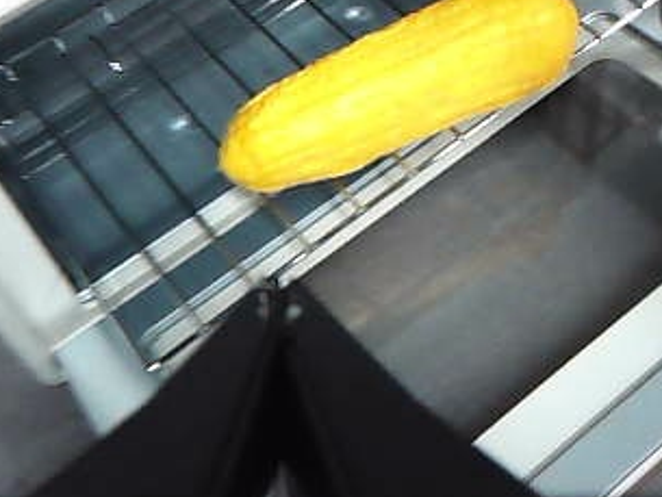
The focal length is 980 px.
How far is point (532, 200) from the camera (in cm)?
42.2
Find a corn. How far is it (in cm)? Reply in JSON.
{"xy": [491, 42], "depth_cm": 32.8}
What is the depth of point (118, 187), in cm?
42.2
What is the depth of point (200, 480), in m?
0.081
